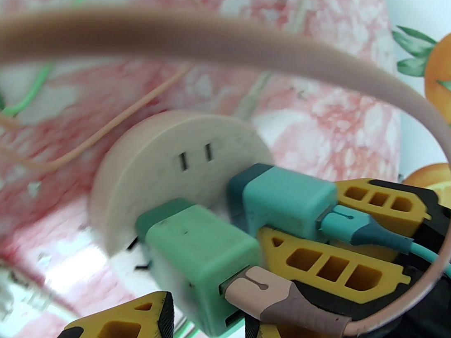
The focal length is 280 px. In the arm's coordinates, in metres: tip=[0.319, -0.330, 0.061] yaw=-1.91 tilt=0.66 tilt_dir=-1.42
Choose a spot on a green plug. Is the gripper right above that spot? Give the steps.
Green plug: pixel (194, 249)
Spot straight below the gripper: (191, 293)
Error right in the image ≈ -0.002 m
Error up in the image ≈ 0.021 m
Image right, in the arm's axes = (cos(yaw), sin(yaw)) = (cos(-1.91), sin(-1.91)) = (-0.333, -0.943)
Image up, in the arm's axes = (-sin(yaw), cos(yaw)) = (0.943, -0.333)
Move = error right × image right + error up × image up = -0.002 × (-0.333, -0.943) + 0.021 × (0.943, -0.333) = (0.020, -0.005) m
New position = tip + move = (0.319, -0.330) + (0.020, -0.005) = (0.339, -0.335) m
Distance to move = √(0.020² + (-0.005)²) = 0.021 m
Lined up (within 0.02 m)? 0.021 ≥ 0.02, so no
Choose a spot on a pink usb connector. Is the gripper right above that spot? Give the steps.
Pink usb connector: pixel (263, 295)
Spot straight below the gripper: (191, 293)
Error right in the image ≈ 0.006 m
Error up in the image ≈ 0.013 m
Image right, in the arm's axes = (cos(yaw), sin(yaw)) = (cos(-1.91), sin(-1.91)) = (-0.333, -0.943)
Image up, in the arm's axes = (-sin(yaw), cos(yaw)) = (0.943, -0.333)
Move = error right × image right + error up × image up = 0.006 × (-0.333, -0.943) + 0.013 × (0.943, -0.333) = (0.010, -0.010) m
New position = tip + move = (0.319, -0.330) + (0.010, -0.010) = (0.329, -0.340) m
Distance to move = √(0.010² + (-0.010)²) = 0.014 m
Lined up (within 0.02 m)? 0.014 < 0.02, so yes
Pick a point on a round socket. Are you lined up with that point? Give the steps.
Round socket: pixel (181, 137)
Spot straight below the gripper: (191, 293)
Error right in the image ≈ 0.015 m (measured parallel to the ground, though from here the point appears left of the landing spot)
Error up in the image ≈ 0.052 m
Image right, in the arm's axes = (cos(yaw), sin(yaw)) = (cos(-1.91), sin(-1.91)) = (-0.333, -0.943)
Image up, in the arm's axes = (-sin(yaw), cos(yaw)) = (0.943, -0.333)
Move = error right × image right + error up × image up = 0.015 × (-0.333, -0.943) + 0.052 × (0.943, -0.333) = (0.044, -0.031) m
New position = tip + move = (0.319, -0.330) + (0.044, -0.031) = (0.363, -0.361) m
Distance to move = √(0.044² + (-0.031)²) = 0.054 m
Lined up (within 0.02 m)? 0.054 ≥ 0.02, so no
